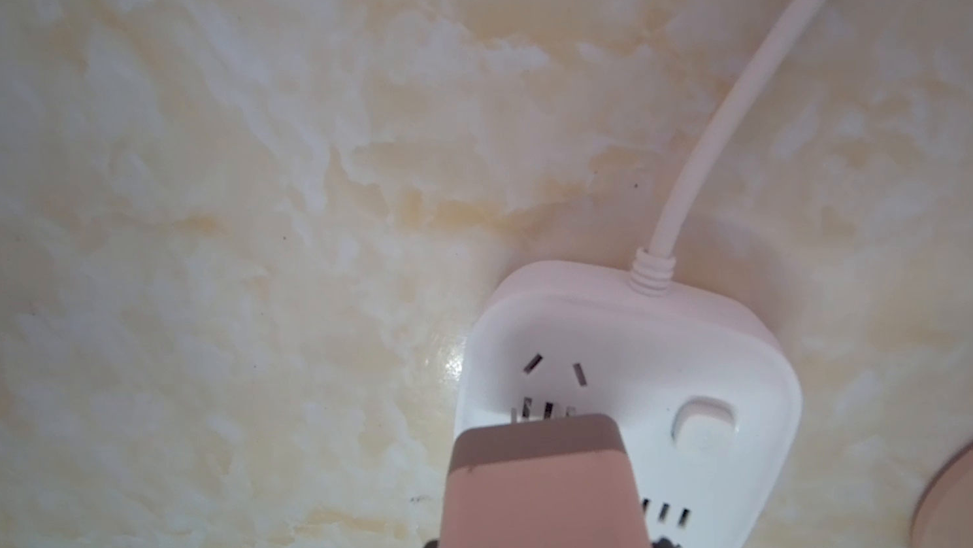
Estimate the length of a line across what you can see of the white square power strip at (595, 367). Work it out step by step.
Real span ≈ 9.6 cm
Opposite edges: (489, 303), (777, 478)
Span in pixels = √((777 − 489)² + (478 − 303)²) = 337 px
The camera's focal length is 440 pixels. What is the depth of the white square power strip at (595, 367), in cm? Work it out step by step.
Depth = focal length × real span ÷ span in pixels = 440 × 9.6 ÷ 337 = 12.5 cm
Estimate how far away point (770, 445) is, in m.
0.124
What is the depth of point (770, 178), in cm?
12.5
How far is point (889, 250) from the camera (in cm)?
12.8
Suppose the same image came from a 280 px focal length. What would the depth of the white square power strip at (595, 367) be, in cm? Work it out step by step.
Depth = focal length × real span ÷ span in pixels = 280 × 9.6 ÷ 337 = 8.0 cm
